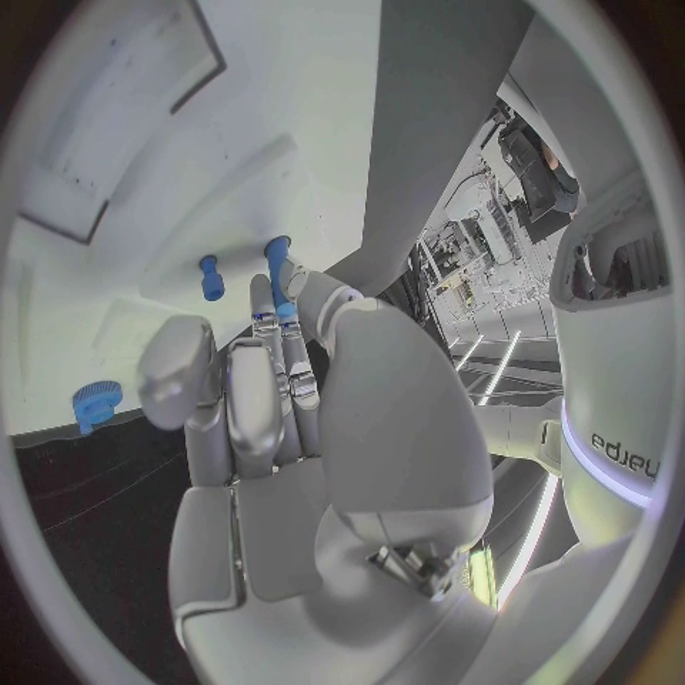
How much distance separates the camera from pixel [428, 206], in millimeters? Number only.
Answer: 240
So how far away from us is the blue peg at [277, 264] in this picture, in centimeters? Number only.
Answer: 12.6
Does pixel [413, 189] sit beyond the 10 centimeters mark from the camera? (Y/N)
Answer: Y
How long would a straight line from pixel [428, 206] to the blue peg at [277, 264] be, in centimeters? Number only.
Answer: 24.2
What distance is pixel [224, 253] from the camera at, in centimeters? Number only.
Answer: 10.6
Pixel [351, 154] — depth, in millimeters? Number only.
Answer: 101
